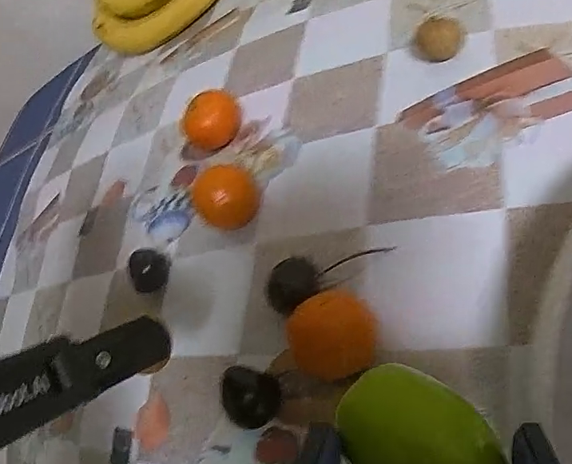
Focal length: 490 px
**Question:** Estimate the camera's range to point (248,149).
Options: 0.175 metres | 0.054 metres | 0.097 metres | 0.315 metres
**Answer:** 0.315 metres

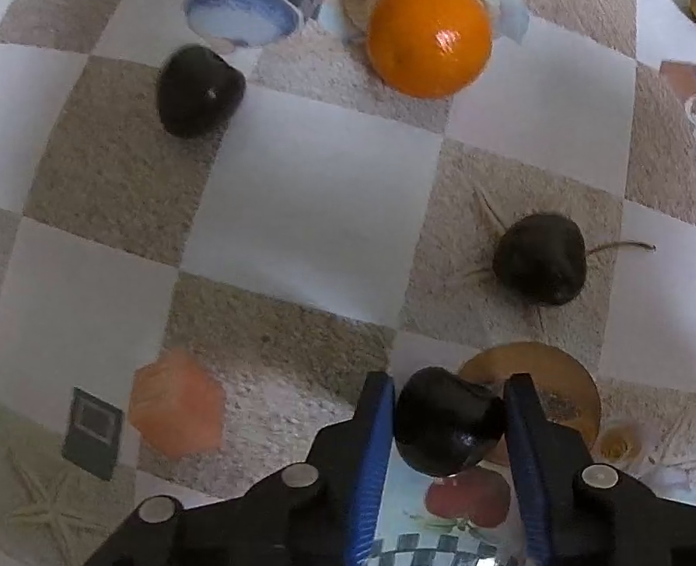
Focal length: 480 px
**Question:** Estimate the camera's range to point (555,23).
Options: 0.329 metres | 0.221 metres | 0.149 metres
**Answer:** 0.149 metres

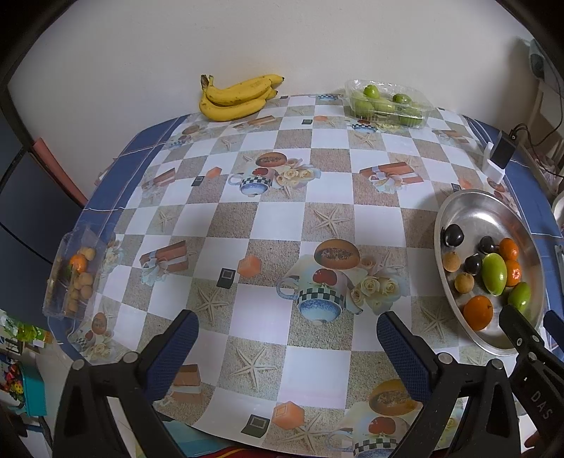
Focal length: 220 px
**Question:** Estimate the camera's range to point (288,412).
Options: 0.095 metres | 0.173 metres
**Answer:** 0.173 metres

